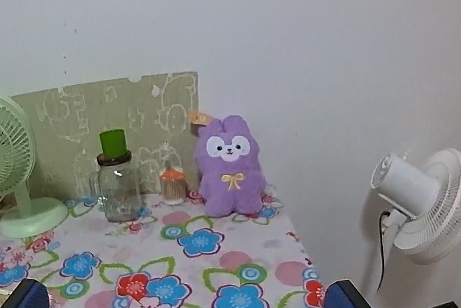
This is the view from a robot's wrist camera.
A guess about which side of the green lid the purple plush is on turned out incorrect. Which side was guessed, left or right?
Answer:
left
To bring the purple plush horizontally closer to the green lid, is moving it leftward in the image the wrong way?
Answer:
no
